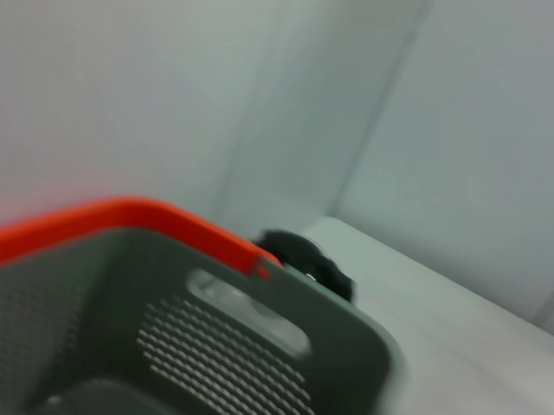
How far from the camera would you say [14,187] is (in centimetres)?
33.9

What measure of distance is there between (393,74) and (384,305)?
1.181ft

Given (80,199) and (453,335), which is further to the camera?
(453,335)

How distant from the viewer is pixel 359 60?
71.0 cm

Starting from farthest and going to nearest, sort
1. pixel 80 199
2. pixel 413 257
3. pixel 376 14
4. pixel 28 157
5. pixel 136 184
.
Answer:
pixel 413 257
pixel 376 14
pixel 136 184
pixel 80 199
pixel 28 157

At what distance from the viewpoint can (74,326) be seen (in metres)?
0.436

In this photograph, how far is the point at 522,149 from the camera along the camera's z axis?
0.788 meters

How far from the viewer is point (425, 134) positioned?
0.840 meters

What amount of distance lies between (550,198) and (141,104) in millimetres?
653

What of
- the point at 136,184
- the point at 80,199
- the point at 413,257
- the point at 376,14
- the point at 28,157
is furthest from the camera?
the point at 413,257

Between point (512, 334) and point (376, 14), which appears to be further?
point (512, 334)

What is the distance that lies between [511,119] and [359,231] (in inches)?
11.57

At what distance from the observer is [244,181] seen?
616mm

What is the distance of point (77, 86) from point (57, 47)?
32mm

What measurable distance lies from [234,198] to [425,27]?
0.410 m

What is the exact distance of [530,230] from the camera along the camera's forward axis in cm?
82.3

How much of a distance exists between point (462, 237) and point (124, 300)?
61.2 centimetres

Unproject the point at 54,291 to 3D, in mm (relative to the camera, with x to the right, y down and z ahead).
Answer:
(-161, 60, 393)

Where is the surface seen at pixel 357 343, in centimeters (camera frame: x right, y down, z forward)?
(6.0, 9.3, 37.1)

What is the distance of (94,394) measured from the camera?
46.8cm

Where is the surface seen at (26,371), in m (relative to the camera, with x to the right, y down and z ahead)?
(-0.190, 0.125, 0.413)

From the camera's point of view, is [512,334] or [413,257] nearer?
[512,334]

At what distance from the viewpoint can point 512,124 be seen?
2.568 feet
